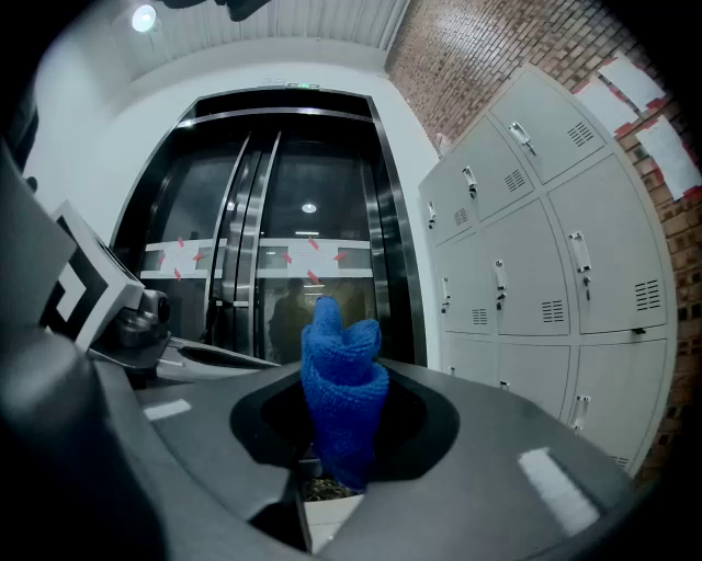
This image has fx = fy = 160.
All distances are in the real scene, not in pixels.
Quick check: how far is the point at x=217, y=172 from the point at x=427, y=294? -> 1.726 meters.
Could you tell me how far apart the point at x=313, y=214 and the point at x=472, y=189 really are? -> 0.895 meters.
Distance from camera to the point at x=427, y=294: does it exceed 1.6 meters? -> No.
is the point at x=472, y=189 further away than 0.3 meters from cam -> Yes.
